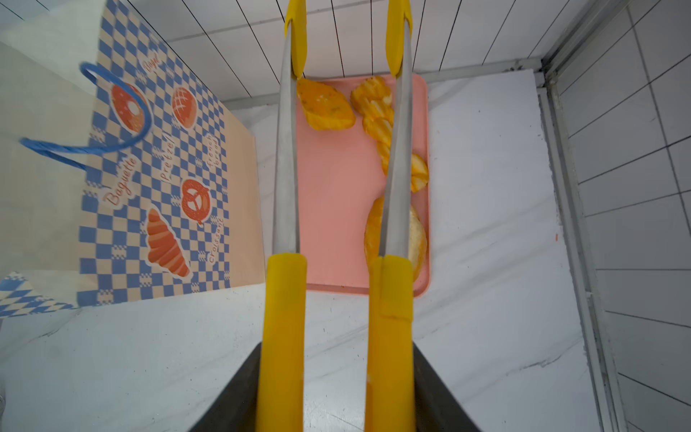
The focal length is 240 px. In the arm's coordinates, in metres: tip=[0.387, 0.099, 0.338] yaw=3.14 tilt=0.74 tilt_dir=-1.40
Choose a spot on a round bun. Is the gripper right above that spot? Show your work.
Round bun: at (419, 236)
Spot straight below the gripper: (367, 302)
Gap right in the image ~ 0.080 m
Gap up in the image ~ 0.090 m
Image right, in the arm's axes = (cos(yaw), sin(yaw)) = (cos(3.14), sin(3.14)) = (-1.000, 0.002)
Image up, in the arm's axes = (-sin(yaw), cos(yaw)) = (-0.002, -1.000)
Move = gap right * image right + gap up * image up = 0.080 * (-1.000, 0.002) + 0.090 * (-0.002, -1.000) = (-0.080, -0.090) m
Target = tip + move = (0.387, 0.099) + (-0.080, -0.090) = (0.307, 0.009) m
Distance to move = sqrt((-0.080)**2 + (-0.090)**2) = 0.120 m
Lined up (within 0.02 m)? 0.120 >= 0.02, so no
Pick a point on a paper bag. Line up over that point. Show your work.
Paper bag: at (150, 187)
Spot straight below the gripper: (367, 302)
Gap right in the image ~ -0.215 m
Gap up in the image ~ 0.117 m
Image right, in the arm's axes = (cos(yaw), sin(yaw)) = (cos(3.14), sin(3.14)) = (-1.000, 0.002)
Image up, in the arm's axes = (-sin(yaw), cos(yaw)) = (-0.002, -1.000)
Move = gap right * image right + gap up * image up = -0.215 * (-1.000, 0.002) + 0.117 * (-0.002, -1.000) = (0.215, -0.117) m
Target = tip + move = (0.387, 0.099) + (0.215, -0.117) = (0.602, -0.018) m
Distance to move = sqrt(0.215**2 + (-0.117)**2) = 0.245 m
Already lined up (within 0.02 m)? 0.245 >= 0.02, so no
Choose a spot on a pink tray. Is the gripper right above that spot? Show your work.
Pink tray: at (336, 187)
Spot straight below the gripper: (367, 302)
Gap right in the image ~ -0.051 m
Gap up in the image ~ 0.188 m
Image right, in the arm's axes = (cos(yaw), sin(yaw)) = (cos(3.14), sin(3.14)) = (-1.000, 0.002)
Image up, in the arm's axes = (-sin(yaw), cos(yaw)) = (-0.002, -1.000)
Move = gap right * image right + gap up * image up = -0.051 * (-1.000, 0.002) + 0.188 * (-0.002, -1.000) = (0.051, -0.188) m
Target = tip + move = (0.387, 0.099) + (0.051, -0.188) = (0.438, -0.089) m
Distance to move = sqrt(0.051**2 + (-0.188)**2) = 0.195 m
Lined up (within 0.02 m)? 0.195 >= 0.02, so no
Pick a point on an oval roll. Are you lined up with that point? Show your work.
Oval roll: at (325, 106)
Spot straight below the gripper: (367, 302)
Gap right in the image ~ -0.062 m
Gap up in the image ~ 0.305 m
Image right, in the arm's axes = (cos(yaw), sin(yaw)) = (cos(3.14), sin(3.14)) = (-1.000, 0.002)
Image up, in the arm's axes = (-sin(yaw), cos(yaw)) = (-0.002, -1.000)
Move = gap right * image right + gap up * image up = -0.062 * (-1.000, 0.002) + 0.305 * (-0.002, -1.000) = (0.061, -0.305) m
Target = tip + move = (0.387, 0.099) + (0.061, -0.305) = (0.448, -0.206) m
Distance to move = sqrt(0.061**2 + (-0.305)**2) = 0.311 m
Lined up (within 0.02 m)? 0.311 >= 0.02, so no
